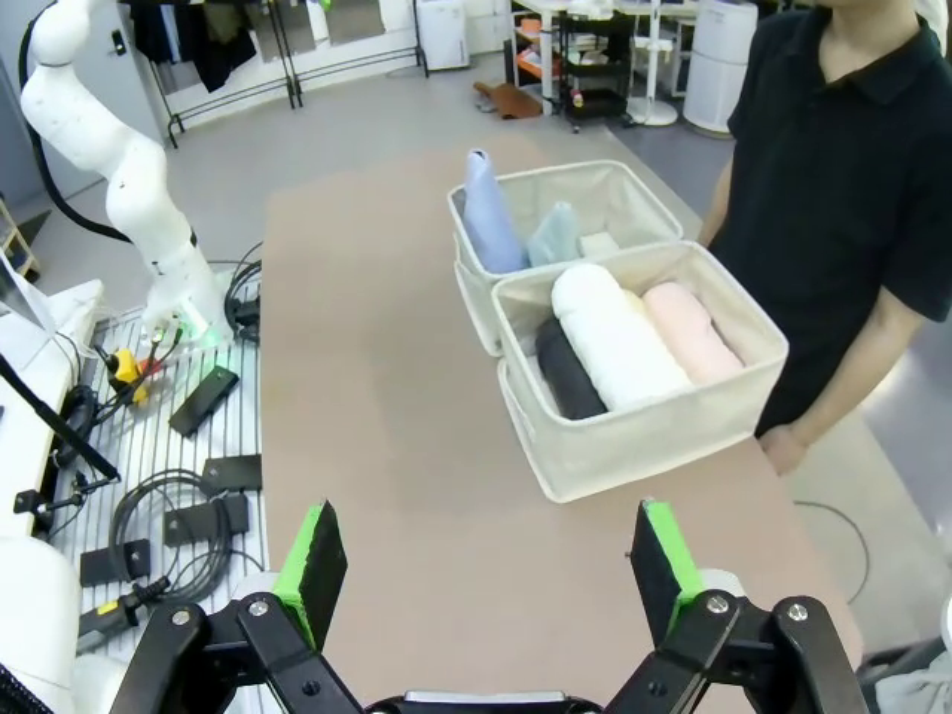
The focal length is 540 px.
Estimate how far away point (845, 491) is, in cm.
141.5
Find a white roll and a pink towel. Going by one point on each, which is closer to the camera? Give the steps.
White roll: at (629, 365), depth ≈ 52.2 cm
Pink towel: at (682, 320), depth ≈ 63.6 cm
Comparison: 52.2 < 63.6
Closer to the camera: white roll
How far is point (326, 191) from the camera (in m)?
1.05
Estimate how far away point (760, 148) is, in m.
0.62
